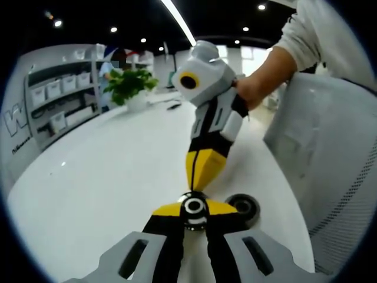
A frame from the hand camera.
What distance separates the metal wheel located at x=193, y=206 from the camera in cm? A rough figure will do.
12 cm.
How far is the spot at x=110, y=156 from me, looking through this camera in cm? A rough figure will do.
26 cm.
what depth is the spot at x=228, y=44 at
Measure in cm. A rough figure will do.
371 cm.
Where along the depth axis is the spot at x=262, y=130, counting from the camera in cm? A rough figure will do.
31 cm.
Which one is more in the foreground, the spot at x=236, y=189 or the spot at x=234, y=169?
The spot at x=236, y=189.
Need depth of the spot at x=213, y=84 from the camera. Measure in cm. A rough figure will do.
15 cm.
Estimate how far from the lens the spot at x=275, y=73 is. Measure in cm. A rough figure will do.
18 cm.
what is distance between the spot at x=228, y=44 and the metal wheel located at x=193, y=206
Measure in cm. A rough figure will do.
563 cm.
